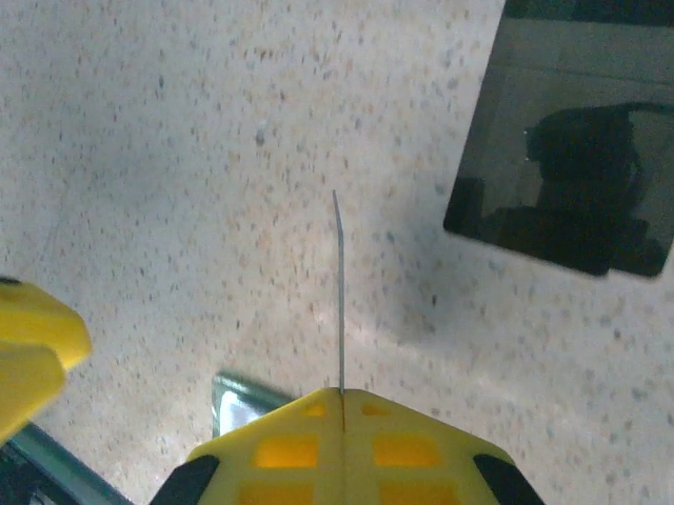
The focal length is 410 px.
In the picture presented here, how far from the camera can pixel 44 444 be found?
0.358m

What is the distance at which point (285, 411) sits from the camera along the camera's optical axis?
3.08 inches

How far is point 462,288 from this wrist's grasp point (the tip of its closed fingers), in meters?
0.077

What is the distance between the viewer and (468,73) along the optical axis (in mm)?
135

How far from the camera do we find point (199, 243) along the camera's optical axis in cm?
21.1

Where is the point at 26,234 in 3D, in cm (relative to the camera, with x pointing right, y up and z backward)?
(-22.3, 1.6, -29.1)

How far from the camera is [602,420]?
0.139m

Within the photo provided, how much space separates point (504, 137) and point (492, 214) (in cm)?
2.5

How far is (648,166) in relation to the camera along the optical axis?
0.118 meters

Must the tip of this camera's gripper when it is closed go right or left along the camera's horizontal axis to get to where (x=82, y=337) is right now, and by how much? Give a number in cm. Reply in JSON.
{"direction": "left", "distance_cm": 8.9}

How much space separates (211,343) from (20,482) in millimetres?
313

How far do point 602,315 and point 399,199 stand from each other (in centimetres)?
7.8

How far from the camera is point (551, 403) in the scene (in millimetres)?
146

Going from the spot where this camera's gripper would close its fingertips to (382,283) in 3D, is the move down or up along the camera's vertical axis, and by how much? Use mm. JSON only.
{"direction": "up", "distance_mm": 24}

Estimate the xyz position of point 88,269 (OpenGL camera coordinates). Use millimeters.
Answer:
(-161, -8, -264)

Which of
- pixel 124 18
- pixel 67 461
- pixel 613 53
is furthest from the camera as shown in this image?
pixel 67 461

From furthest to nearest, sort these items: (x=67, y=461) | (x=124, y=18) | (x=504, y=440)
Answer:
(x=67, y=461), (x=124, y=18), (x=504, y=440)

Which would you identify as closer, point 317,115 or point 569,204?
point 569,204

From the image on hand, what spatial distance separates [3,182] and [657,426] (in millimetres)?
391

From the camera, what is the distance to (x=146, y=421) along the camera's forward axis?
273 millimetres

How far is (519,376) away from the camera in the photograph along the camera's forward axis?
0.489 ft

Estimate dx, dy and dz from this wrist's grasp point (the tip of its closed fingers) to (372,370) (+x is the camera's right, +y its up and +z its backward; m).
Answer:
(0.013, -0.015, -0.086)

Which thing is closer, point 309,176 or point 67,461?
point 309,176

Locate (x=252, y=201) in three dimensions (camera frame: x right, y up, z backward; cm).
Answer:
(-3.9, 2.5, -18.9)

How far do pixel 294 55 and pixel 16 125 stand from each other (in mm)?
219

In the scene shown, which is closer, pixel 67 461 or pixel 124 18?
pixel 124 18
